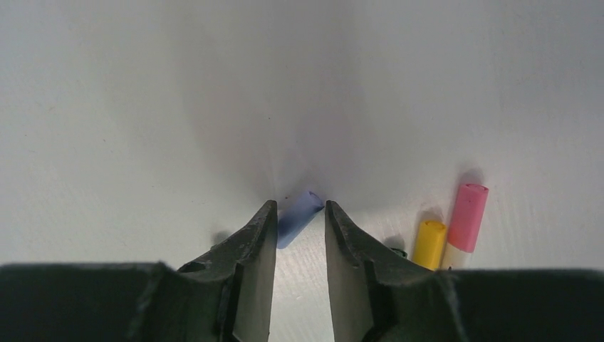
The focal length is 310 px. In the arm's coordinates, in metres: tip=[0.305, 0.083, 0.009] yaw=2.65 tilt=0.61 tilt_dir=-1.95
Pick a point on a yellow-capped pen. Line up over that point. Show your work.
Yellow-capped pen: pixel (431, 240)
Going straight down, the gripper lands at: (301, 205)
Error right in the image ≈ 0.062 m
Error up in the image ≈ -0.013 m
Image right, in the arm's axes = (cos(yaw), sin(yaw)) = (cos(2.65), sin(2.65)) = (-0.882, 0.472)
Image up, in the arm's axes = (-sin(yaw), cos(yaw)) = (-0.472, -0.882)
Move = error right · image right + error up · image up = 0.062 · (-0.882, 0.472) + (-0.013) · (-0.472, -0.882) = (-0.049, 0.041) m
Goal = tip + move = (0.305, 0.083) + (-0.049, 0.041) = (0.256, 0.124) m
Distance to move = √((-0.049)² + 0.041²) = 0.064 m
Lined up already (within 0.02 m)? 0.064 ≥ 0.02, so no
